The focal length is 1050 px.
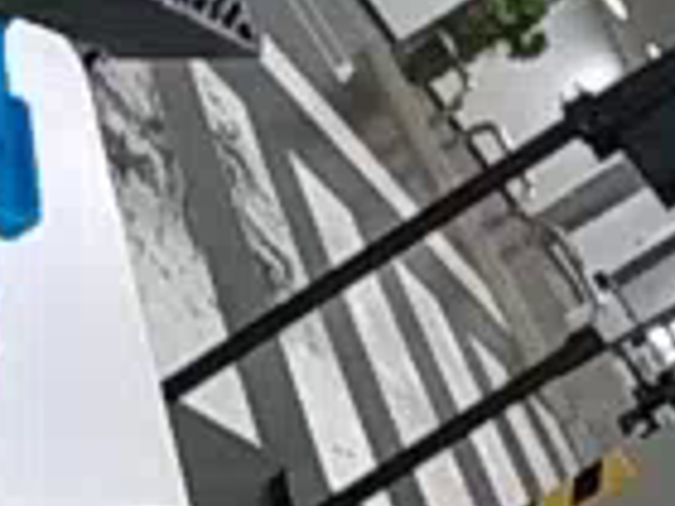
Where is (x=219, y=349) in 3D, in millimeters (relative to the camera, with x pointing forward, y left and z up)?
(2199, 217, -192)

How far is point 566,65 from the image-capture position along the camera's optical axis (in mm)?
7368

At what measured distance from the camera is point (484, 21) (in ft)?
24.562

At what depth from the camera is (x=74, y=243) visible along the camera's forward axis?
2.413ft

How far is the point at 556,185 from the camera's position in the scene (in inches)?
398.50

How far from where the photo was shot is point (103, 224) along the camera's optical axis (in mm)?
790

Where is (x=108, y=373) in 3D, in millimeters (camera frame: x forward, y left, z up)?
(667, 127, -71)

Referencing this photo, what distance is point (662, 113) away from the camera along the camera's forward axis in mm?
2013

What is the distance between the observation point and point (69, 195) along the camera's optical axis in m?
0.770

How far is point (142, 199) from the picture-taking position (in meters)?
3.247

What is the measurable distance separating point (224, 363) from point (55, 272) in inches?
60.07

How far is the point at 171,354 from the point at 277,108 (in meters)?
2.881

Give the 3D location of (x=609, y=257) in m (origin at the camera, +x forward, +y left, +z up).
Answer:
(10.313, -2.726, -0.042)

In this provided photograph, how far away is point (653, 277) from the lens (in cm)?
1013.3
